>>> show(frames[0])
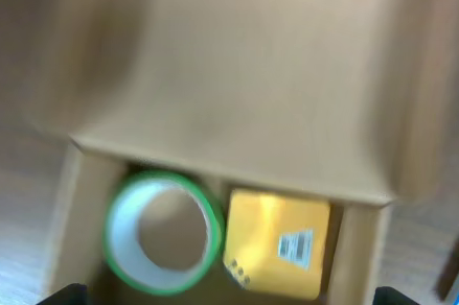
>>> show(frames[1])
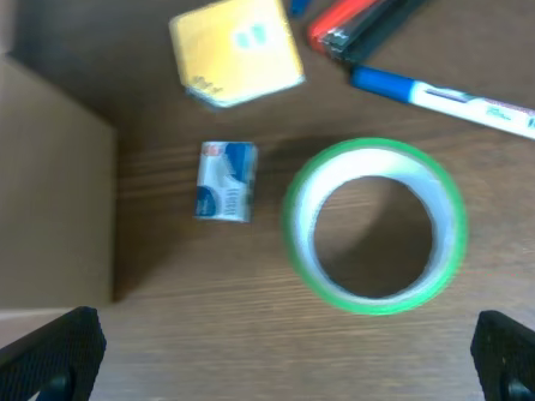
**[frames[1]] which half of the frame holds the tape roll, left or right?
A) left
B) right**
B)

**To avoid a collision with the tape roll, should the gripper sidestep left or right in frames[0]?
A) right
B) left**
A)

